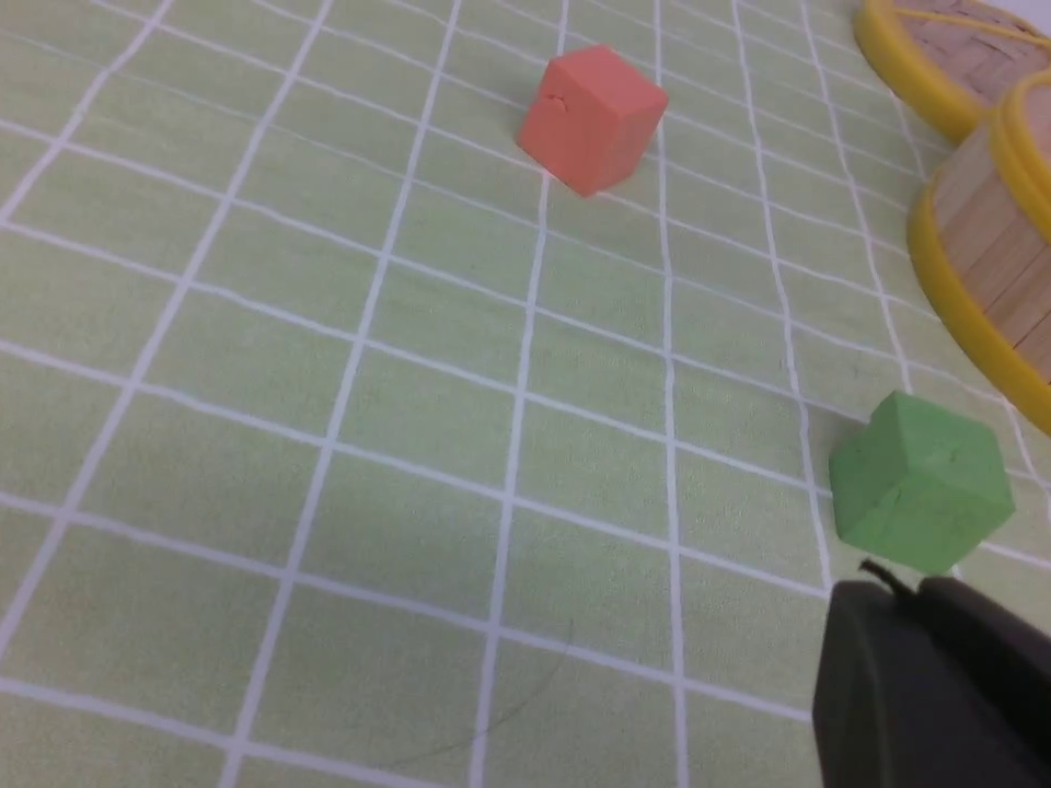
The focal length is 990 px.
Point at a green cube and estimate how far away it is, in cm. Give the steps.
Position in the image: (919, 479)
Endpoints: (833, 451), (1006, 520)
Apparent span = √((1006 - 833)² + (520 - 451)²) = 186 px
Physical span ≈ 5.3 cm
Depth = focal length · physical span / apparent span = 990 · 5.3 / 186 = 28.2 cm
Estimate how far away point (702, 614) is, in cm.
25.6
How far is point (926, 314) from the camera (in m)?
0.41
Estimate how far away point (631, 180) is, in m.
0.39
